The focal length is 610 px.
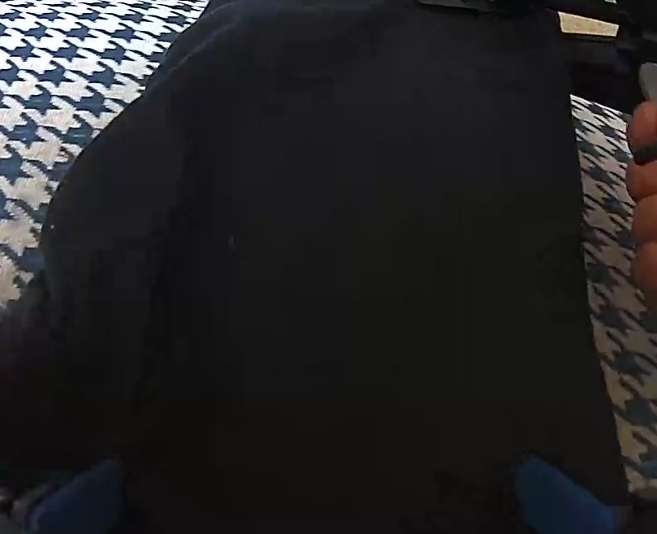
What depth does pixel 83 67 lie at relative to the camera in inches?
10.40

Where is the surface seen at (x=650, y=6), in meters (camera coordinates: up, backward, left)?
(0.109, -0.207, -0.131)

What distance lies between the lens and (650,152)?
0.21 meters

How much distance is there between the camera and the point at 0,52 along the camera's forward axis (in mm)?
265

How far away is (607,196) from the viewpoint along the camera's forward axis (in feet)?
0.93

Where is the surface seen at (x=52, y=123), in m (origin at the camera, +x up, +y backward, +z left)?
(0.063, -0.236, 0.117)

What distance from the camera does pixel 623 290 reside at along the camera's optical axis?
0.795 ft

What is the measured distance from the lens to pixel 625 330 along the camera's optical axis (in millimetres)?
229

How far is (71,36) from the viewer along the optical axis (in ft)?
0.93

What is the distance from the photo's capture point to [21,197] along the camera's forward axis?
0.21 m

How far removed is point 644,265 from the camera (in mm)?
214
